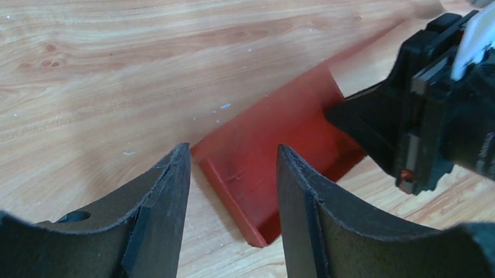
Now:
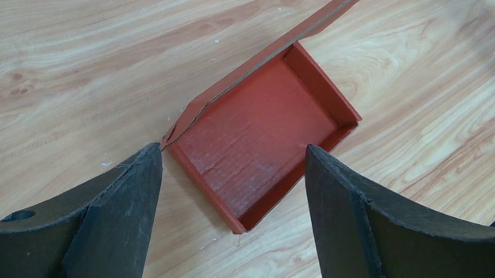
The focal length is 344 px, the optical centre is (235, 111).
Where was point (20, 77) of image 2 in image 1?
[53, 49]
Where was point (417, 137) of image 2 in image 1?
hidden
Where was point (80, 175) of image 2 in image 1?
[100, 160]
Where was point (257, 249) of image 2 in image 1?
[259, 259]
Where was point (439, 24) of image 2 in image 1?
hidden
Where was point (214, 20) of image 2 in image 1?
[250, 29]
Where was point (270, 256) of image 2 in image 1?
[270, 268]
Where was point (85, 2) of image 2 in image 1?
out of view
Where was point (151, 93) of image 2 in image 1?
[181, 89]
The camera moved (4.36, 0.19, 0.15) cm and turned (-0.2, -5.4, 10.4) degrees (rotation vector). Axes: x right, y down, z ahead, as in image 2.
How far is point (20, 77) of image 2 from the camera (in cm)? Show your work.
Match in image 1: (53, 49)
Lens distortion: small
Corrected for the turn = (53, 49) rotated by (0.2, 5.4, -10.4) degrees = (85, 80)
Disparity in x = 85 - 20 = 65 px
Pixels from centre = 85 - 235 = -150 px
Depth = (focal length * move right - pixels from centre * move ahead) / disparity = (344 * 4.36 - (-150) * 0.15) / 65 = (1499.84 - (-22.5)) / 65 = 1522.34 / 65 = 23.4 cm
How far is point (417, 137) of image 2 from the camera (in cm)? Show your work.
Match in image 1: hidden, so can't triangulate
Estimated depth ≈ 30.6 cm
